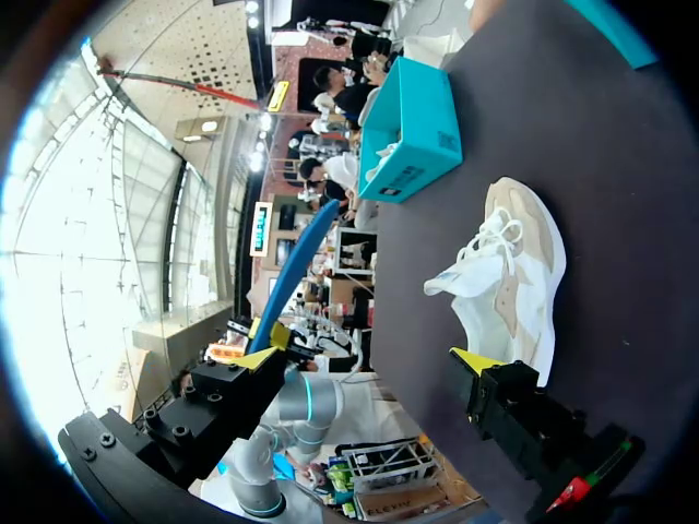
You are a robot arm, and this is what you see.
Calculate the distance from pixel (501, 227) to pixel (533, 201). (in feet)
About 0.2 feet
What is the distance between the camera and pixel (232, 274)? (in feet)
About 21.1 feet
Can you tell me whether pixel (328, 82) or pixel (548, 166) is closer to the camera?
Pixel (548, 166)
